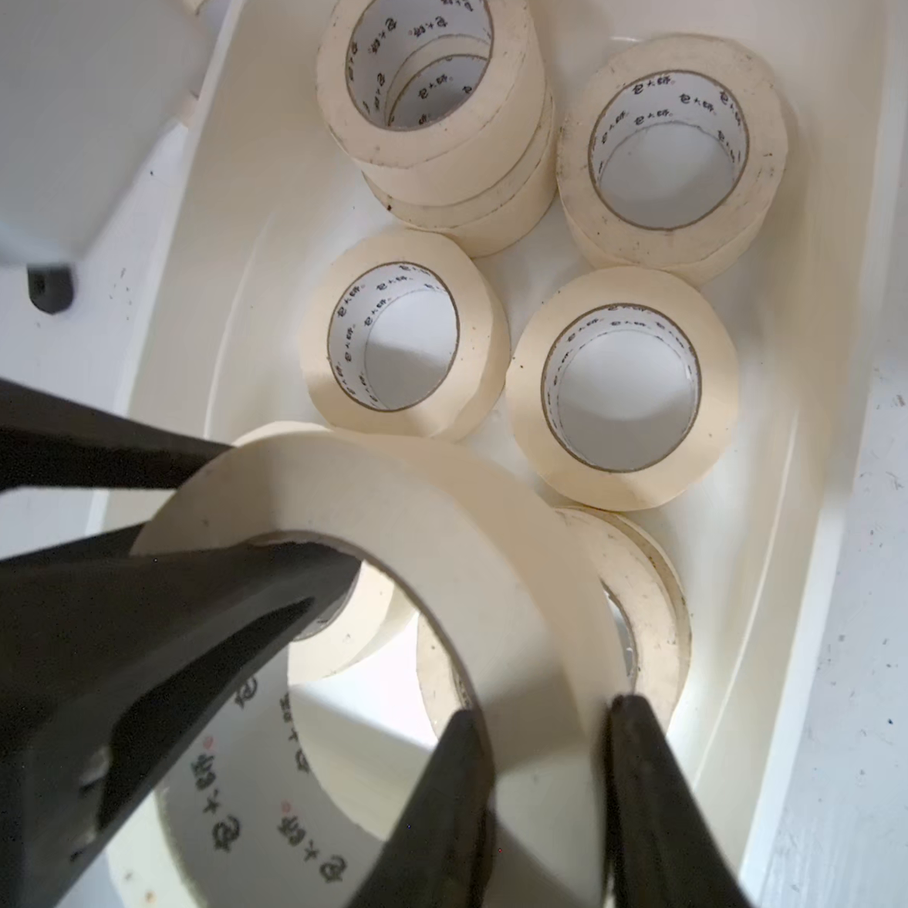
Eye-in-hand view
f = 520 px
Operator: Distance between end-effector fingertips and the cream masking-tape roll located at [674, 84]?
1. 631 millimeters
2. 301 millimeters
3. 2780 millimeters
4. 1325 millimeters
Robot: 2. 301 millimeters
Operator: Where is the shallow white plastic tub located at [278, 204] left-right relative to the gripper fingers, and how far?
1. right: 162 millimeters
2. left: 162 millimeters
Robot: 2. left: 162 millimeters
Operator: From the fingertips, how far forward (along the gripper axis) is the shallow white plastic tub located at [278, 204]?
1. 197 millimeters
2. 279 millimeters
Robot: 2. 279 millimeters
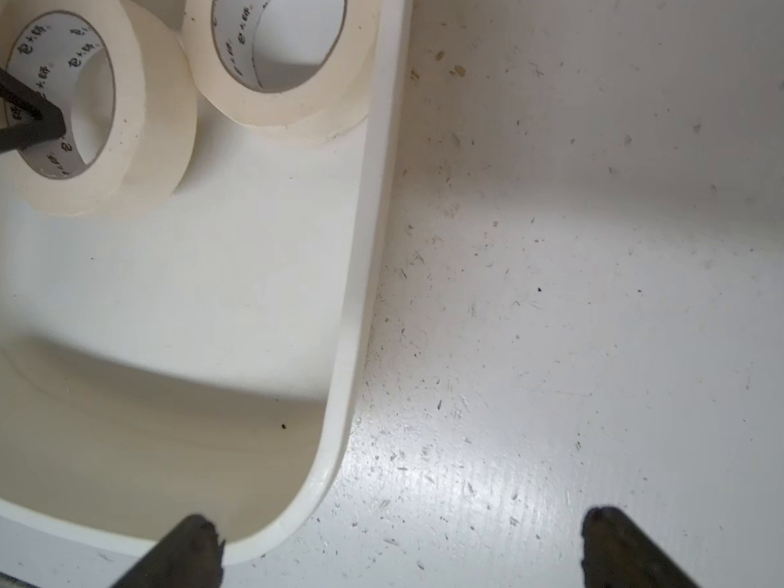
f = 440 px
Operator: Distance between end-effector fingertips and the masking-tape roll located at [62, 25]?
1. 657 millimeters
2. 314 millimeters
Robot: 2. 314 millimeters
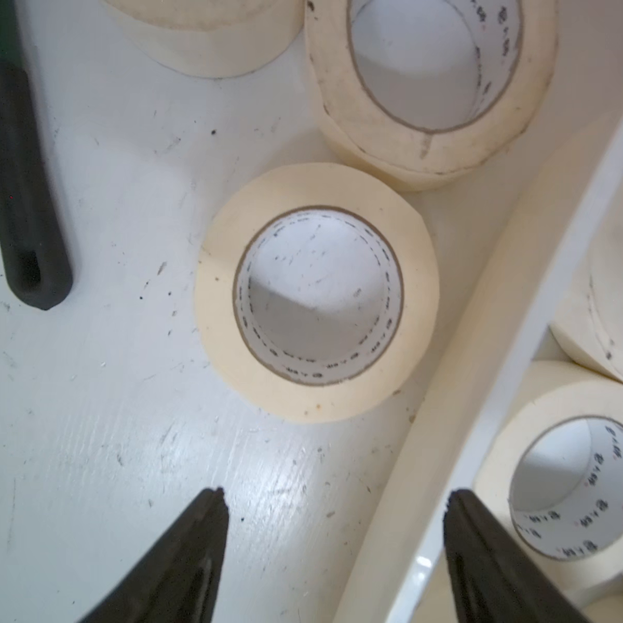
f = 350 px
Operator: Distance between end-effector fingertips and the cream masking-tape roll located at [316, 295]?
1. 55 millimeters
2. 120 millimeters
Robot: 2. 120 millimeters
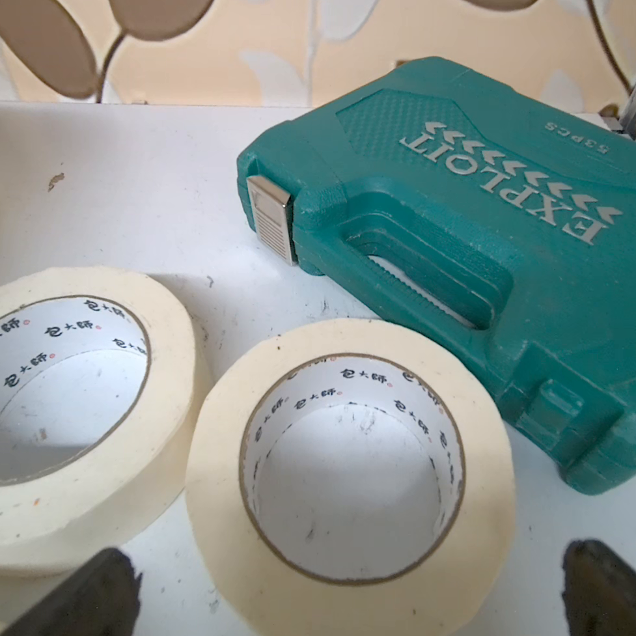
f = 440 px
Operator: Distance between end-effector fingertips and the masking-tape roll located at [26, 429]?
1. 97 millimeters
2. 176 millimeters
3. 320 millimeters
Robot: 2. 176 millimeters
